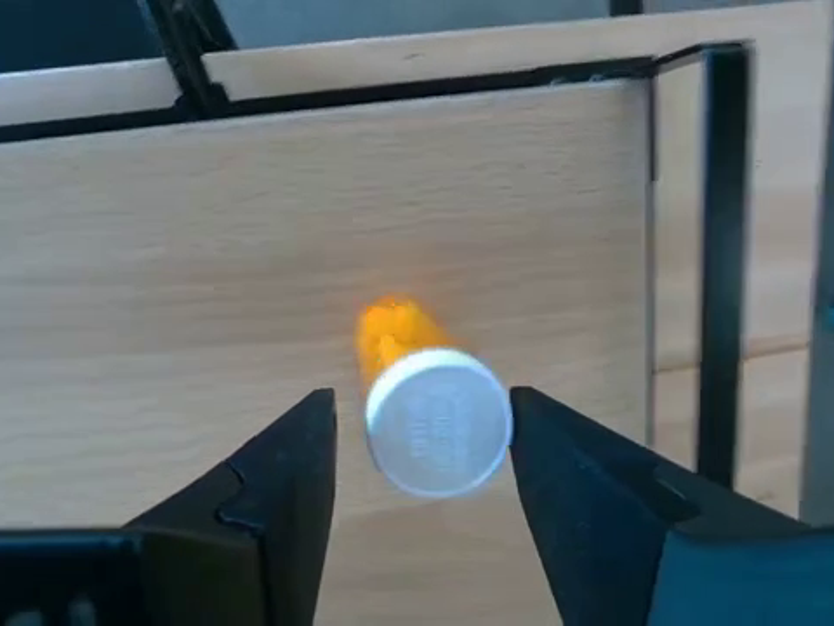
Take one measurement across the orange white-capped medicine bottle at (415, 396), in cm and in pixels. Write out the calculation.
Physical size: about 2.4 cm
Edges: (366, 402), (503, 386)
Apparent size = sqrt((503 - 366)^2 + (402 - 386)^2) = 138 px
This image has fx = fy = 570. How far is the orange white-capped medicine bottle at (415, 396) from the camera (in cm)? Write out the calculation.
Distance from the camera = focal length * physical size / apparent size = 570 * 2.4 / 138 = 9.9 cm
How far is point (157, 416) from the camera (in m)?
0.16
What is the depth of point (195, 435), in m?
0.16
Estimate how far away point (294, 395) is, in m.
0.16
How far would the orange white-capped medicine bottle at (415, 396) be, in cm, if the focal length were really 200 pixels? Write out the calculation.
Distance from the camera = focal length * physical size / apparent size = 200 * 2.4 / 138 = 3.5 cm
